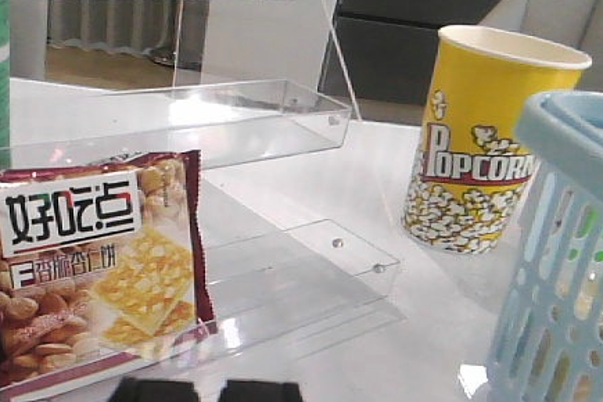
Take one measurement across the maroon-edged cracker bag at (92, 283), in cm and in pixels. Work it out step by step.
Real span ≈ 12.0 cm
Edge pixels: (73, 166), (108, 375)
Span in the image = sqrt((108 - 73)^2 + (375 - 166)^2) = 212 px
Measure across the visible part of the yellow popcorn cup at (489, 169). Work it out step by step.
Real span ≈ 19.6 cm
Edge pixels: (473, 254), (517, 34)
Span in the image = sqrt((517 - 473)^2 + (254 - 34)^2) = 224 px
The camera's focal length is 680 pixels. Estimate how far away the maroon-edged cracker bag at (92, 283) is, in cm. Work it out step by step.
Depth = focal length * real span / span in the image = 680 * 12.0 / 212 = 38.5 cm
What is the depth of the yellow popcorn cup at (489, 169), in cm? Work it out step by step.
Depth = focal length * real span / span in the image = 680 * 19.6 / 224 = 59.5 cm
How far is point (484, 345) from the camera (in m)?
0.49
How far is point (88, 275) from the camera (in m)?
0.37
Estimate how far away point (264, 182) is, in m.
0.71
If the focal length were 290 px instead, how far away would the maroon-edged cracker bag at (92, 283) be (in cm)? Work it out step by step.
Depth = focal length * real span / span in the image = 290 * 12.0 / 212 = 16.4 cm
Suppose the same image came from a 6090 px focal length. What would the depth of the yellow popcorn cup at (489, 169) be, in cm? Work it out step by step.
Depth = focal length * real span / span in the image = 6090 * 19.6 / 224 = 532.9 cm
